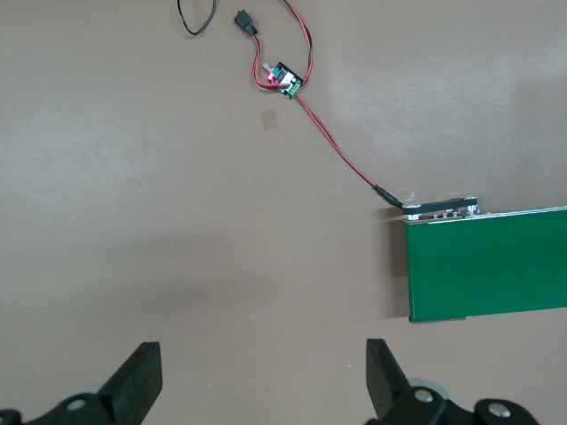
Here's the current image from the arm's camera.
### What's the distance from my viewpoint to the long dark-green conveyor belt at pixel (491, 262)?
Roughly 50.2 cm from the viewpoint.

### What's the distance from my viewpoint to point (284, 318)?
Roughly 59.3 cm from the viewpoint.

### What's the distance from my viewpoint to the small circuit board at pixel (282, 78)?
Roughly 53.6 cm from the viewpoint.

### What's the distance from my viewpoint to point (484, 280)?
Roughly 50.5 cm from the viewpoint.

### What's the distance from my viewpoint to point (322, 39)?
Roughly 53.6 cm from the viewpoint.

